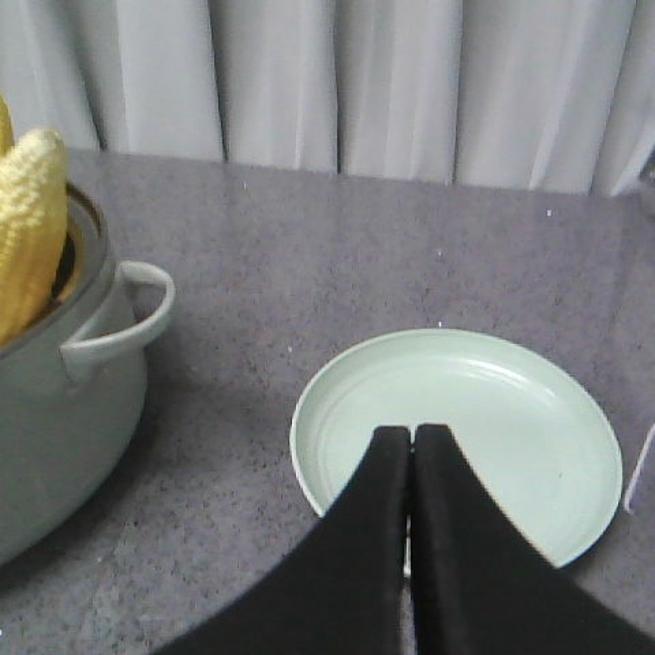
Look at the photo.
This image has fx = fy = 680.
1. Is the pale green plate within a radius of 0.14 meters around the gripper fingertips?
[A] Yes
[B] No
[B]
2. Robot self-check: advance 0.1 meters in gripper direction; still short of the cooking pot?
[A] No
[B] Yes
[B]
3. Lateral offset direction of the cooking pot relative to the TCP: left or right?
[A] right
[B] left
[B]
